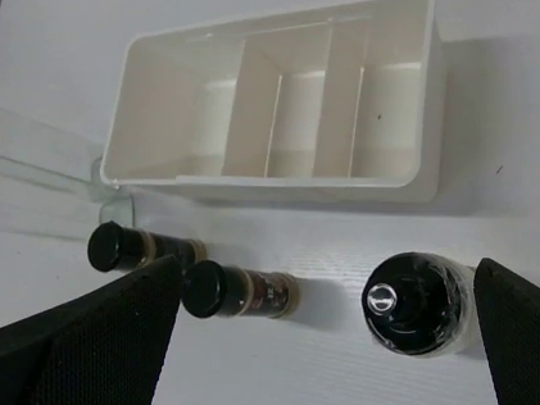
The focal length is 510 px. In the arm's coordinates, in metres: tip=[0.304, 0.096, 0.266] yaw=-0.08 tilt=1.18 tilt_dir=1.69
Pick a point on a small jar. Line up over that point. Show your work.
Small jar: pixel (418, 295)
Going straight down, the gripper lands at: (452, 298)
Error right in the image ≈ -0.015 m
Error up in the image ≈ 0.002 m
Image right, in the arm's axes = (cos(yaw), sin(yaw)) = (cos(-0.08), sin(-0.08)) = (0.997, -0.080)
Image up, in the arm's axes = (-sin(yaw), cos(yaw)) = (0.080, 0.997)
Move = error right × image right + error up × image up = -0.015 × (0.997, -0.080) + 0.002 × (0.080, 0.997) = (-0.015, 0.003) m
New position = tip + move = (0.304, 0.096) + (-0.015, 0.003) = (0.289, 0.099) m
Length of the move = √((-0.015)² + 0.003²) = 0.015 m
Lined up already (within 0.02 m)? 0.015 < 0.02, so yes
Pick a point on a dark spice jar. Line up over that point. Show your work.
Dark spice jar: pixel (117, 247)
Going straight down, the gripper lands at: (452, 298)
Error right in the image ≈ -0.265 m
Error up in the image ≈ 0.047 m
Image right, in the arm's axes = (cos(yaw), sin(yaw)) = (cos(-0.08), sin(-0.08)) = (0.997, -0.080)
Image up, in the arm's axes = (-sin(yaw), cos(yaw)) = (0.080, 0.997)
Move = error right × image right + error up × image up = -0.265 × (0.997, -0.080) + 0.047 × (0.080, 0.997) = (-0.260, 0.068) m
New position = tip + move = (0.304, 0.096) + (-0.260, 0.068) = (0.044, 0.164) m
Length of the move = √((-0.260)² + 0.068²) = 0.269 m
Lined up already (within 0.02 m)? 0.269 ≥ 0.02, so no
